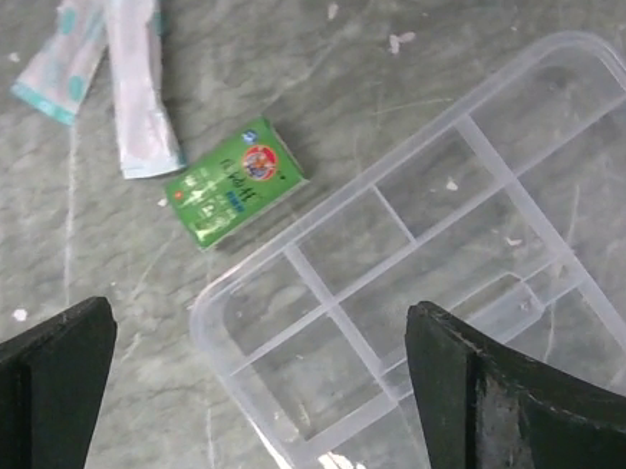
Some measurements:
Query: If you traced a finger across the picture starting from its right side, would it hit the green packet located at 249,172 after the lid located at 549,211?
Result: Yes
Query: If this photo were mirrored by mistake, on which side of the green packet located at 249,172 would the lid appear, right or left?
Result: Left
